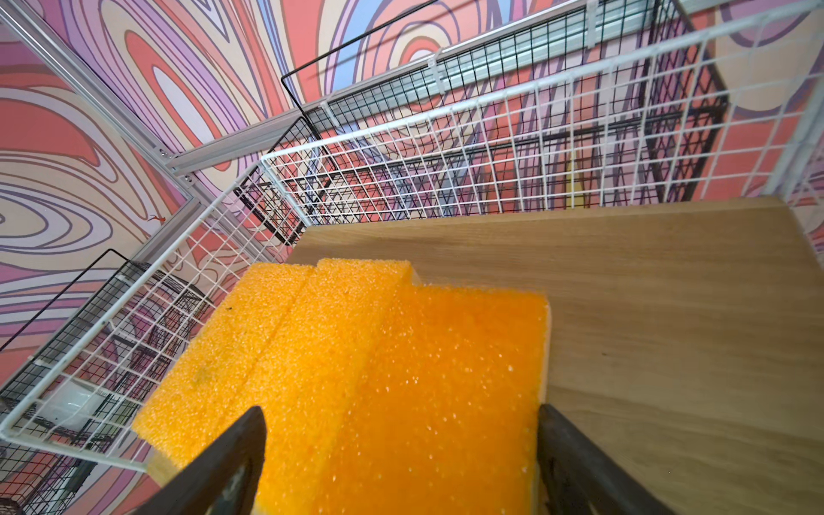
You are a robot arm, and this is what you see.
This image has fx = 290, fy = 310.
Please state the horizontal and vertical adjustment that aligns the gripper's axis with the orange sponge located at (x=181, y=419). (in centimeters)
It's 11.5 centimetres left and 5.1 centimetres down in the gripper's frame.
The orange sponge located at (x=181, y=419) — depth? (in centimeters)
I'd estimate 15.2 centimetres.
